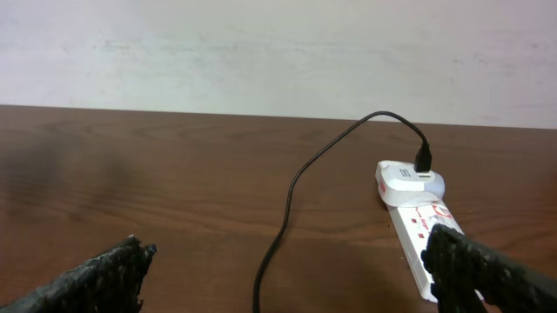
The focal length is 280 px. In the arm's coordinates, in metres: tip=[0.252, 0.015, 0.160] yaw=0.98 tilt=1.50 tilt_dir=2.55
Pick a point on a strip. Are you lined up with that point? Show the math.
Strip: pixel (413, 216)
Spot straight below the gripper: below the image
Error right in the image ≈ 0.155 m
Error up in the image ≈ 0.178 m
Image right, in the arm's axes = (cos(yaw), sin(yaw)) = (cos(0.98), sin(0.98)) = (0.557, 0.830)
Image up, in the arm's axes = (-sin(yaw), cos(yaw)) = (-0.830, 0.557)
Move = error right × image right + error up × image up = 0.155 × (0.557, 0.830) + 0.178 × (-0.830, 0.557) = (-0.061, 0.228) m
Target = tip + move = (0.252, 0.015) + (-0.061, 0.228) = (0.191, 0.243) m
Distance to move = √((-0.061)² + 0.228²) = 0.236 m
Lined up (within 0.02 m)? 0.236 ≥ 0.02, so no
